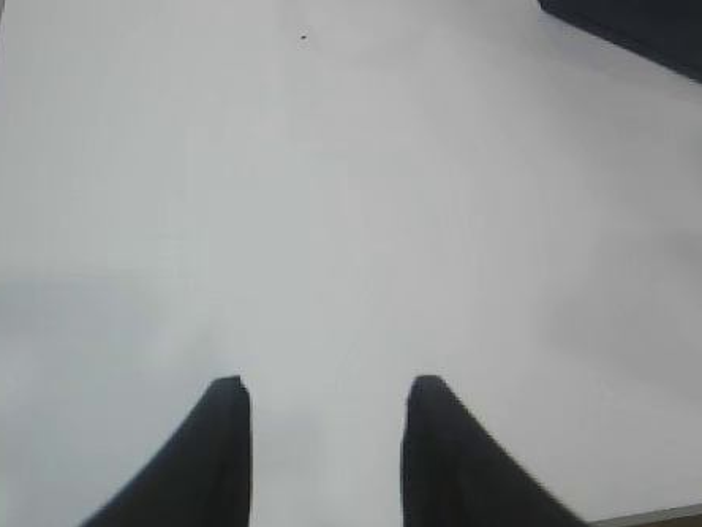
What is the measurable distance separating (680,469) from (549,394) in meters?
0.055

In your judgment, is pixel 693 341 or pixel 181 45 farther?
pixel 181 45

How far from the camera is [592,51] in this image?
0.460 m

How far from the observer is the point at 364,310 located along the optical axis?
0.370 metres

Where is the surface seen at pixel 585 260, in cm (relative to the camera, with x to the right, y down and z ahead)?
(11.1, -0.2, 37.8)

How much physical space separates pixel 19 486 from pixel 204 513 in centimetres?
29.0

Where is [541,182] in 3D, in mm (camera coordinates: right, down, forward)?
(98, -42, 406)

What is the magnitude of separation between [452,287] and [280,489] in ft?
0.404

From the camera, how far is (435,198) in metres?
0.405

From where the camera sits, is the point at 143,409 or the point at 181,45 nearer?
the point at 143,409

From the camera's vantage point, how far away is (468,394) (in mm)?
344

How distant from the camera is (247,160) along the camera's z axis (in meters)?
0.429

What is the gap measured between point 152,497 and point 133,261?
32.6cm

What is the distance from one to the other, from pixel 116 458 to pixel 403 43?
0.954 feet

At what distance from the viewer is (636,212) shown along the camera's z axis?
39.2 centimetres

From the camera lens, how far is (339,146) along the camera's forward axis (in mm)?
430

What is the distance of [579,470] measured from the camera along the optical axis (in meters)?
0.322

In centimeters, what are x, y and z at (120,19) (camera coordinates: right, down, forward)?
(-15.3, -16.2, 50.7)

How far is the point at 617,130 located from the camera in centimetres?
42.3

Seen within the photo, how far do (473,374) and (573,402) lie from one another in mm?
42

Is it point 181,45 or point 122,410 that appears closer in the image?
point 122,410
